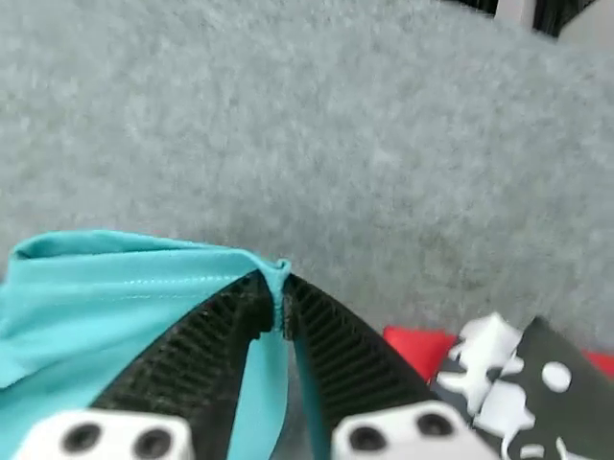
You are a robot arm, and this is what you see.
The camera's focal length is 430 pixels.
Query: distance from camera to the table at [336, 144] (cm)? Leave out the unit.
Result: 25.1
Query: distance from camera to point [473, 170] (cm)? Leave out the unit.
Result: 25.8
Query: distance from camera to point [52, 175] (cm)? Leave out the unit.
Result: 23.1
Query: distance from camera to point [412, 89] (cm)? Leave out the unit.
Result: 26.3
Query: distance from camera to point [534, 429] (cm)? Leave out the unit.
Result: 18.2
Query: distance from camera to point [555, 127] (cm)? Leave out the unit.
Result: 26.8
